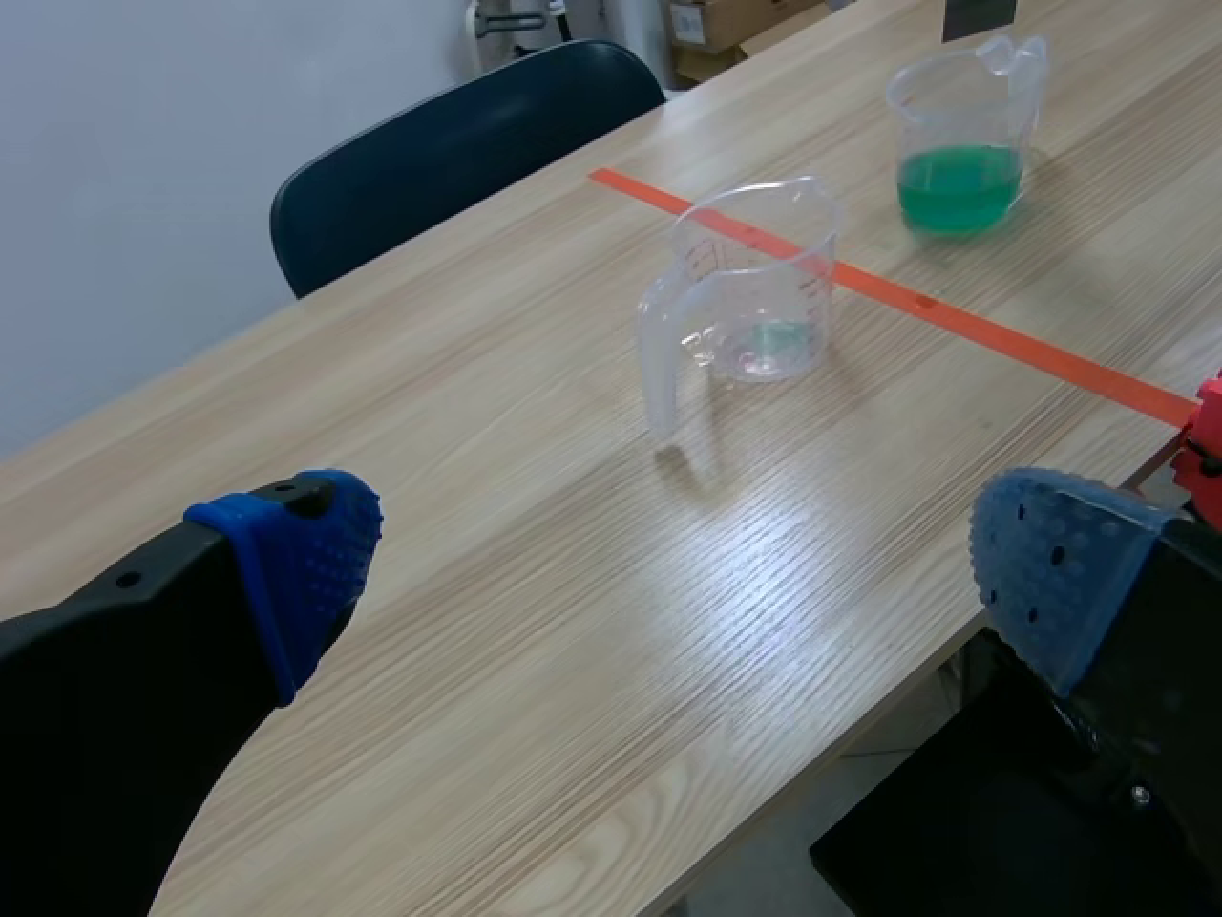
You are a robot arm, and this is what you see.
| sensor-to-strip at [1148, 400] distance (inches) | 14.2 |
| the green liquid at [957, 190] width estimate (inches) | 2.9 |
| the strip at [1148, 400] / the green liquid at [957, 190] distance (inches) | 7.4 |
